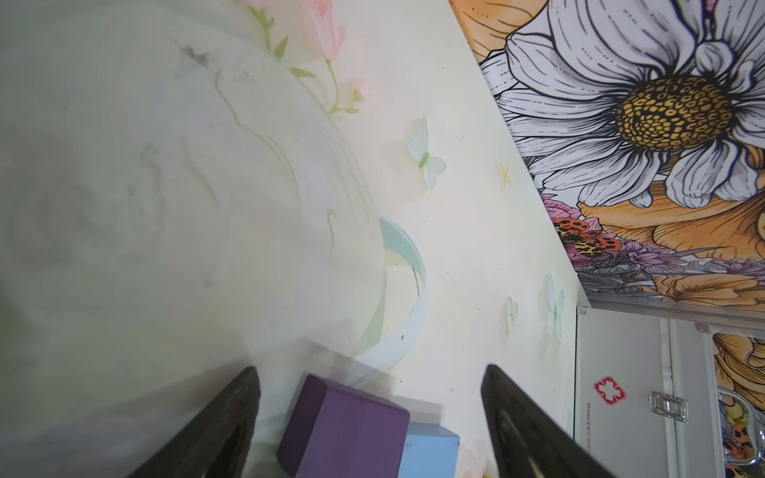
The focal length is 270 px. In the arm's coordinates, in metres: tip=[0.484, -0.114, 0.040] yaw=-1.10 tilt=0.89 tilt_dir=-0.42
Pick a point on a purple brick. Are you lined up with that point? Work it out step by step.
Purple brick: pixel (344, 426)
Going straight down, the gripper lands at: (323, 355)
Error right in the image ≈ 0.000 m
Error up in the image ≈ -0.022 m
Image right, in the arm's axes = (cos(yaw), sin(yaw)) = (cos(-1.10), sin(-1.10)) = (0.454, -0.891)
Image up, in the arm's axes = (-sin(yaw), cos(yaw)) = (0.891, 0.454)
Move = error right × image right + error up × image up = 0.000 × (0.454, -0.891) + (-0.022) × (0.891, 0.454) = (-0.020, -0.010) m
Target = tip + move = (0.484, -0.114) + (-0.020, -0.010) = (0.464, -0.124) m
Distance to move = √((-0.020)² + (-0.010)²) = 0.022 m
Lined up (within 0.02 m)? 0.022 ≥ 0.02, so no
